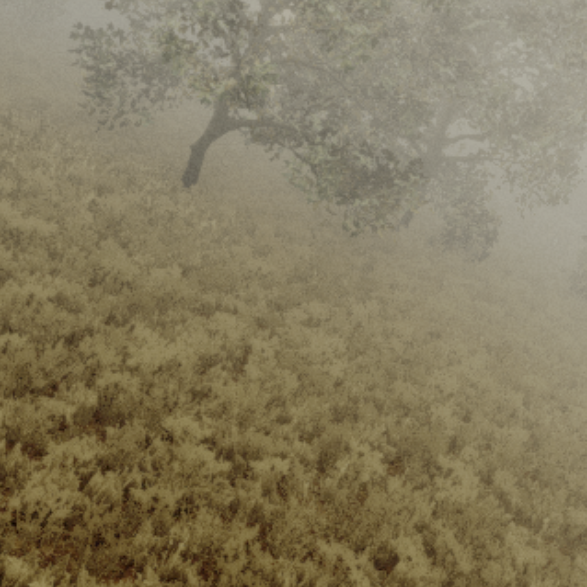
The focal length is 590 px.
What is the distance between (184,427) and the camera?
7.24m

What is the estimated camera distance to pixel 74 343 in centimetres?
880

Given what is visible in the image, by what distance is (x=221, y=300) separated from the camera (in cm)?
1145

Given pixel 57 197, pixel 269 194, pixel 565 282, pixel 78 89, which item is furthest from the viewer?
pixel 565 282

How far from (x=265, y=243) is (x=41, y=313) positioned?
7.04m

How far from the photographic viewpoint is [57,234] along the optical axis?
10873 mm

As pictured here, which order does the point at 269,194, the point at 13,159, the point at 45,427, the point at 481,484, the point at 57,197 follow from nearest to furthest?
the point at 45,427 < the point at 481,484 < the point at 57,197 < the point at 13,159 < the point at 269,194

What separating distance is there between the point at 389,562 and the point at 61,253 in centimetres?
720

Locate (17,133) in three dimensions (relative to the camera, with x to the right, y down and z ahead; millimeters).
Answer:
(-6585, -3980, 14800)

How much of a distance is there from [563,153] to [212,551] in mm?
16566

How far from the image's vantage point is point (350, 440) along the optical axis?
26.3 ft

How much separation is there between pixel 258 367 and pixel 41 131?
10.6 metres

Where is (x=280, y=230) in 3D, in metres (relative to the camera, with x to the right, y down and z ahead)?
(-0.30, -1.87, 16.91)

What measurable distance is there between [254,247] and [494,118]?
848 cm

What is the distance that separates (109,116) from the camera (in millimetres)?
18899

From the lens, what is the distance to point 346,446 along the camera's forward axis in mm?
8872

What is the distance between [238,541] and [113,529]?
3.64 feet

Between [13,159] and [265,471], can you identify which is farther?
[13,159]

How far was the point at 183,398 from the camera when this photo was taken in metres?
8.20

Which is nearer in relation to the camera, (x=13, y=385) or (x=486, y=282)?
(x=13, y=385)

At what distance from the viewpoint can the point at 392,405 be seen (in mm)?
9779

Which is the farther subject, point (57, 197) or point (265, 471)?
point (57, 197)

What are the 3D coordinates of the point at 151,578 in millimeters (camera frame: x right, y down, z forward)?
(-1125, 2310, 5657)
